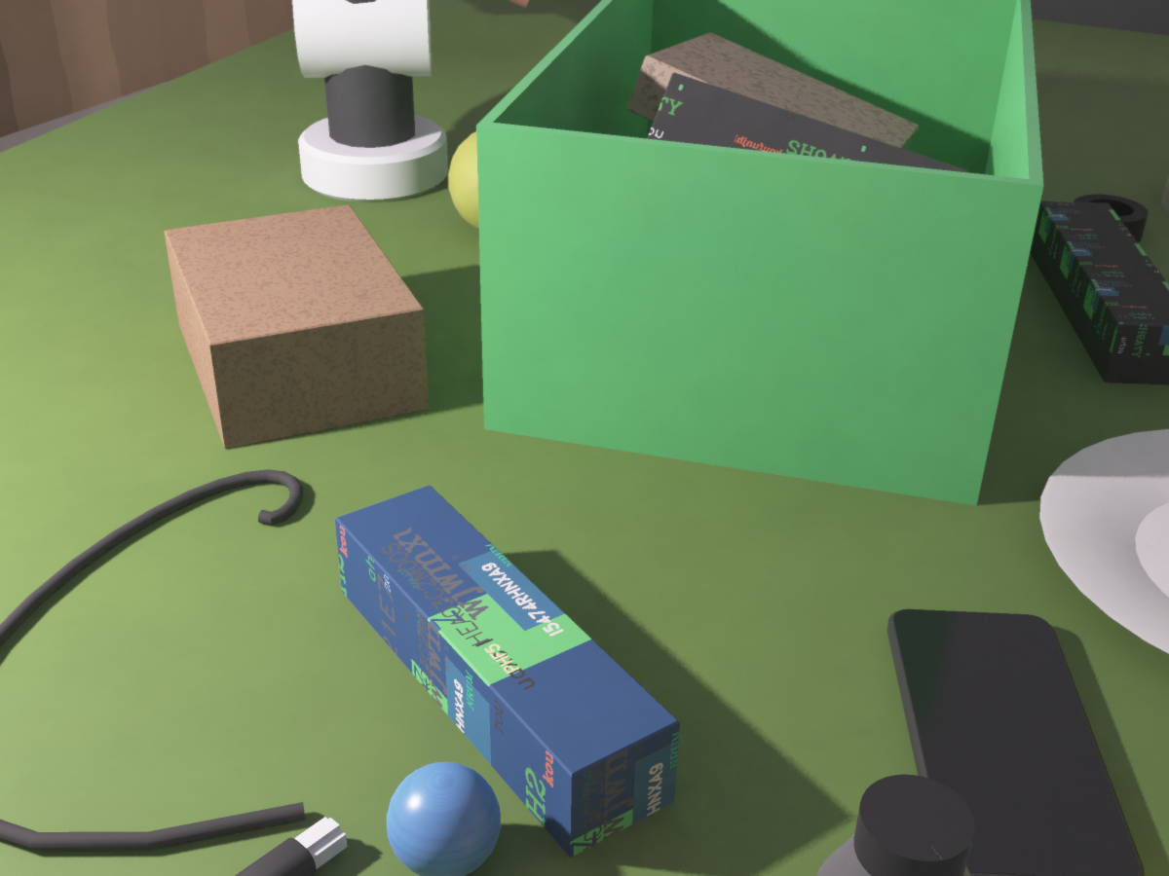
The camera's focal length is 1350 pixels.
what is distance of the phone at column 1009, row 743 to the camera Answer: 52.5 centimetres.
Is the box at column 1106, row 289 farther from the camera than the spot at pixel column 301, row 800, or is it the other way around? Answer: The box at column 1106, row 289.
From where this photo was taken, how far away is the spot at pixel column 835, row 109? Answer: 83.1 centimetres.
Identify whichever of the spot at pixel column 1000, row 118 and the spot at pixel column 424, row 91 lies farther from the camera. Answer: The spot at pixel column 424, row 91.
How far from the camera would you say the spot at pixel column 1168, row 650 is? Answer: 56.3 centimetres.
